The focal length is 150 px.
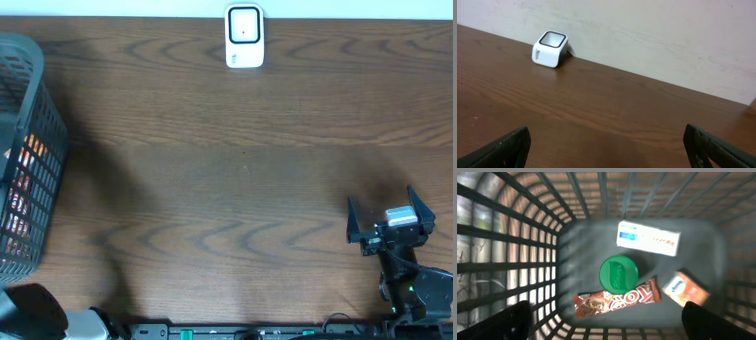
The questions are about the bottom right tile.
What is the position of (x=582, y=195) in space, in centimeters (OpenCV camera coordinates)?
(-3.6, -8.9, 22.0)

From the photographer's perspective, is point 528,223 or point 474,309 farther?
point 528,223

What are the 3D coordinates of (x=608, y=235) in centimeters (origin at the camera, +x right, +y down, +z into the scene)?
(0.3, -4.5, 33.8)

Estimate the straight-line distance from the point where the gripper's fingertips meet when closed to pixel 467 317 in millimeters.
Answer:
146

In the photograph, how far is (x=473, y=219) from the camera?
0.149 meters

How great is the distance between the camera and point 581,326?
0.318 m

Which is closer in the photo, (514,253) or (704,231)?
(514,253)

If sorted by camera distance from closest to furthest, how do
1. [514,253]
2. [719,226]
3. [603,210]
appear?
[514,253], [603,210], [719,226]

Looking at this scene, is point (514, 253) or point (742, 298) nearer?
point (514, 253)

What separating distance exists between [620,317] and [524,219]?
0.259 meters

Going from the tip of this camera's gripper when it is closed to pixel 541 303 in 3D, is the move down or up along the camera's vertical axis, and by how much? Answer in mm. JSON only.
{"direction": "down", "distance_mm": 50}

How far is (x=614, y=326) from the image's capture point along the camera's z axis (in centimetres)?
32.2

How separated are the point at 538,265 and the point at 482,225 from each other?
11.3cm

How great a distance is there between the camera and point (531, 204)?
210 millimetres

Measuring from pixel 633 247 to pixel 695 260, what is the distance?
0.138m

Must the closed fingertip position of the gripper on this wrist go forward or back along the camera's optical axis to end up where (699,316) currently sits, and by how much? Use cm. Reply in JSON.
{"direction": "back", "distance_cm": 1.7}

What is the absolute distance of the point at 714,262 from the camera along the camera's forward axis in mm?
325

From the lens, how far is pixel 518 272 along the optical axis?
0.686 ft

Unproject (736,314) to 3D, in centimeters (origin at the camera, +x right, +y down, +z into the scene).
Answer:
(24.5, 11.1, 28.5)

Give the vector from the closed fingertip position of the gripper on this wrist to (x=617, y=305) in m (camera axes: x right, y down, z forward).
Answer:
(0.023, 0.068, 0.216)

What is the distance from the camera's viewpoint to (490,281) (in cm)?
16.8

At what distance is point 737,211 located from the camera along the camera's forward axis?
258 mm

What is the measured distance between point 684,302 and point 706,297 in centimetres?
5.0

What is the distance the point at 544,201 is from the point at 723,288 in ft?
1.256

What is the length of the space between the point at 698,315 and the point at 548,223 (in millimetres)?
263

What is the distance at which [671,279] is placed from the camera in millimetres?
326

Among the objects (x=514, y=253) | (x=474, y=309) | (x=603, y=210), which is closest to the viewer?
(x=474, y=309)
